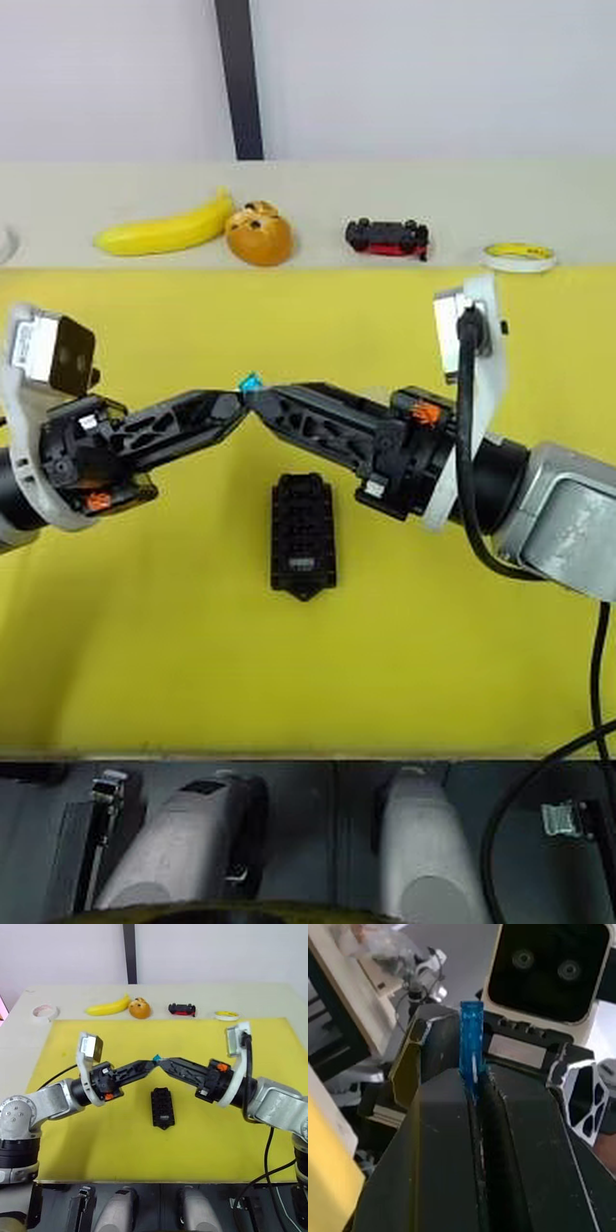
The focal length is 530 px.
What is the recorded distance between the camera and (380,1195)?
0.217 ft

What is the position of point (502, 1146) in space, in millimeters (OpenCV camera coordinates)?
(6, 10, 76)

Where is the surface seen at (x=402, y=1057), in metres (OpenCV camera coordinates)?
(-0.018, -0.006, 0.157)

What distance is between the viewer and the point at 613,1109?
0.19 m

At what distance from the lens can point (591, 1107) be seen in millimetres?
183

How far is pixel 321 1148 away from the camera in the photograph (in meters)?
0.55

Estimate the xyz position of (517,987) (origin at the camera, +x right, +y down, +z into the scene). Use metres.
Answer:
(0.023, -0.038, 0.218)

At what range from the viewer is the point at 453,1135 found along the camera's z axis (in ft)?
0.23

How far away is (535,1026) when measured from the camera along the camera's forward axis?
0.20 meters

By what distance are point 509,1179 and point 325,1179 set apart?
1.544 feet

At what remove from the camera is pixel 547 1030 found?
0.652 ft

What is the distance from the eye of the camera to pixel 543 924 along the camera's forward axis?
0.21 metres

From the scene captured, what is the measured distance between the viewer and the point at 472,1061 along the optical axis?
3.75 inches
